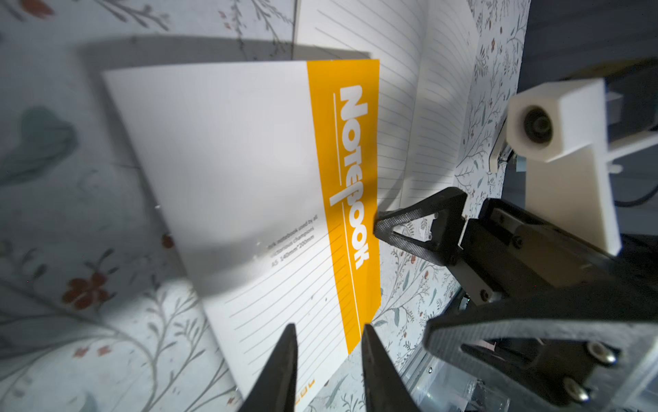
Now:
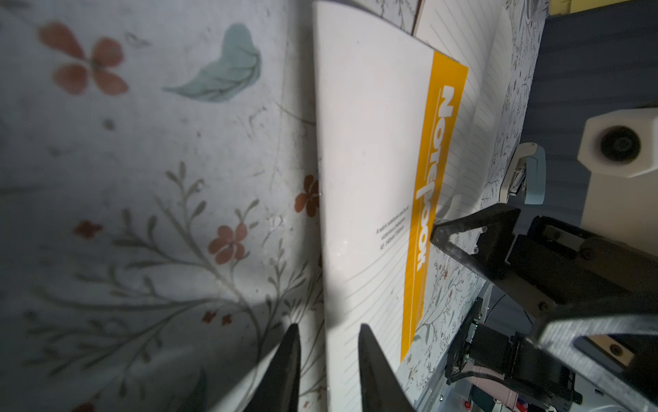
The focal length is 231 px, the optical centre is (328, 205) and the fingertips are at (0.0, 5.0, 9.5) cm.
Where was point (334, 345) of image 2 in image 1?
[231, 355]
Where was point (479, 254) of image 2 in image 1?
[432, 241]
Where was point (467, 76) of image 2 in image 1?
[383, 66]
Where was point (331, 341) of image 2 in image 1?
[226, 352]
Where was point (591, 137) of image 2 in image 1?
[513, 118]
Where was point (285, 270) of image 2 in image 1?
[168, 298]
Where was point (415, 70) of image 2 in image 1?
[281, 90]
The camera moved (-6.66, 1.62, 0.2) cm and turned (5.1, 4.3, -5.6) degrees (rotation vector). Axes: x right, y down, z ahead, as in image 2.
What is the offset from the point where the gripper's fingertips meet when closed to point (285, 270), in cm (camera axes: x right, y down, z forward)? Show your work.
Same point in image 1: (168, 298)
Lens distortion: small
Corrected for the turn = (168, 298) rotated by (-5.1, -4.3, 5.6) degrees = (123, 310)
Parallax in x = 123 - 285 = -162 px
Pixels from centre = 123 - 328 = -205 px
Depth = (focal length × move right - pixels from centre × move ahead) / parallax = (231 × (-6.66) - (-205) × 0.2) / (-162) = (-1538.46 - (-41)) / (-162) = -1497.46 / (-162) = 9.2 cm
Right of the camera ≈ -1.7 cm
Down from the camera ≈ 2.4 cm
From the fingertips = (right, down, depth) - fingertips = (-1.7, 2.4, 9.2) - (0.0, 5.0, 9.5) = (-1.7, -2.6, -0.3) cm
Between the fingers? no
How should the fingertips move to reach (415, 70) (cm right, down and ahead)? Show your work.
Same point in image 1: (281, 90)
Lens distortion: small
Corrected for the turn = (281, 90) rotated by (-5.1, -4.3, 5.6) degrees = (275, 108)
Parallax in x = 275 - 415 = -140 px
Pixels from centre = 275 - 328 = -53 px
Depth = (focal length × move right - pixels from centre × move ahead) / parallax = (231 × (-6.66) - (-53) × 0.2) / (-140) = (-1538.46 - (-10.6)) / (-140) = -1527.86 / (-140) = 10.9 cm
Right of the camera ≈ 4.1 cm
Down from the camera ≈ -6.0 cm
From the fingertips = (right, down, depth) - fingertips = (4.1, -6.0, 10.9) - (0.0, 5.0, 9.5) = (4.1, -11.0, 1.4) cm
Between the fingers? no
